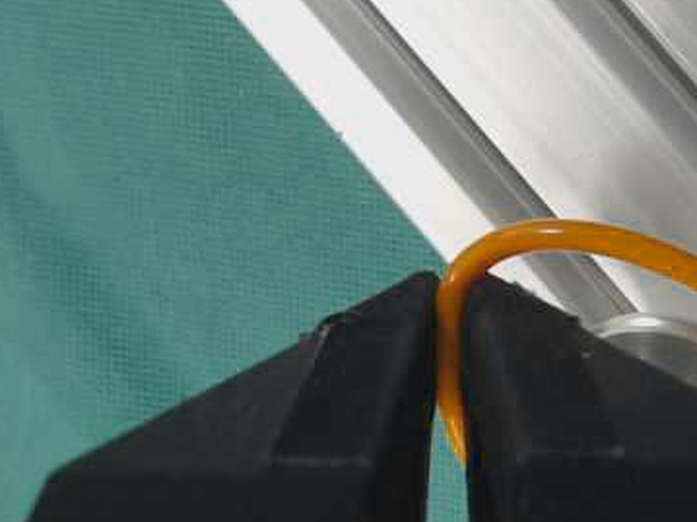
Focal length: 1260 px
[request] Give me the depth of the grey rail at (472, 22).
[reply] Approximately 19.9 centimetres.
[request] Guess how far the spot at (107, 262) is from the lens.
[reply] Approximately 25.3 centimetres.
[request] Could you check if the spot at (435, 150) is closer to the camera than 10 centimetres? (Y/N)
[reply] N.
[request] Does the spot at (552, 198) appear deeper in the image than the spot at (666, 476)? (Y/N)
[reply] Y.
[request] The spot at (4, 121) or the spot at (274, 394): which one is nearer the camera?
[reply] The spot at (274, 394).
[request] Depth of the spot at (523, 39) from the viewer?
[reply] Approximately 19.7 centimetres.
[request] I'm wondering how far the grey rail at (472, 22) is from the spot at (666, 476).
[reply] Approximately 12.9 centimetres.
